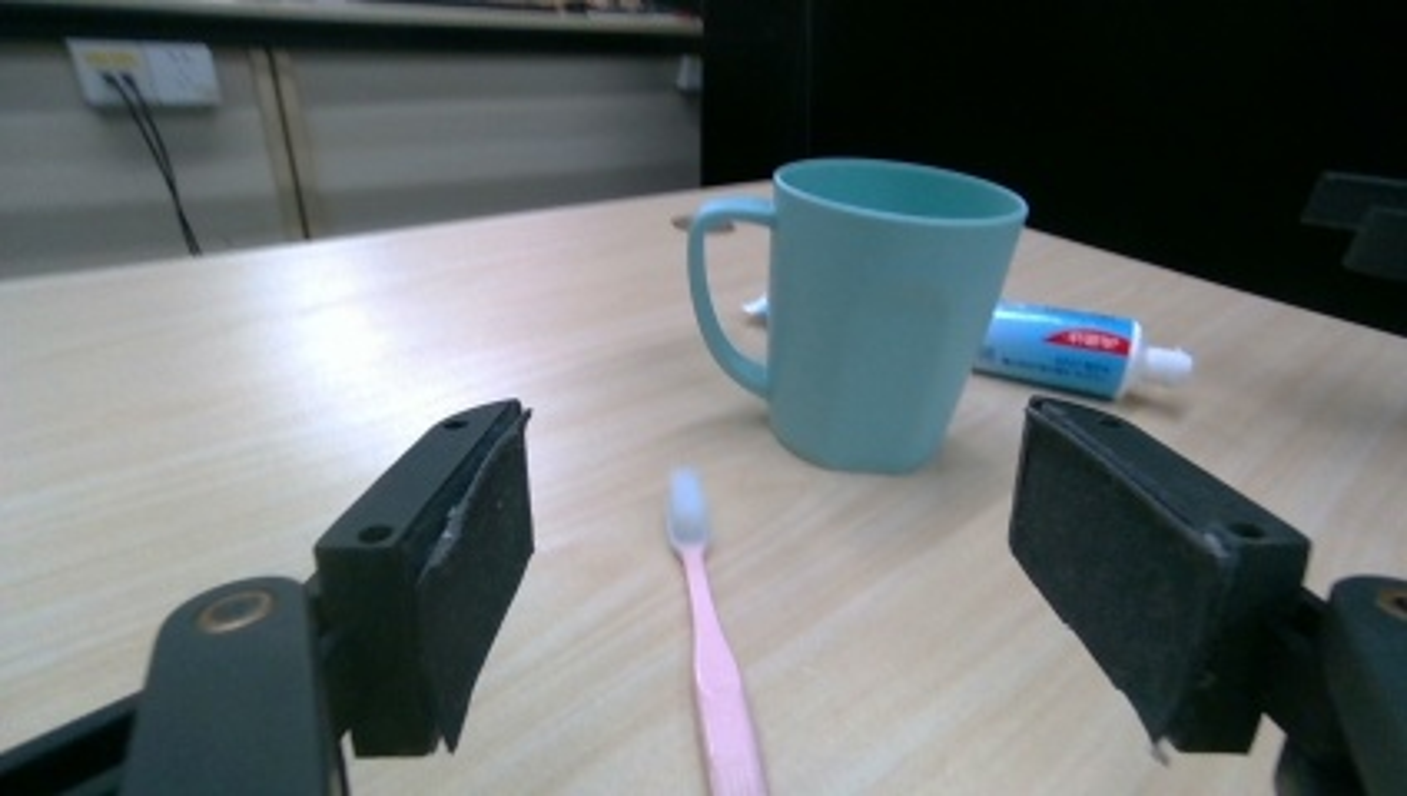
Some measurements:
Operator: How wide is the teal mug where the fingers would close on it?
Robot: Approximately 10.7 cm.
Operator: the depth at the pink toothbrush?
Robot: I'd estimate 17.0 cm.
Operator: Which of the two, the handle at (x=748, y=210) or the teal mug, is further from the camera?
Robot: The handle is further.
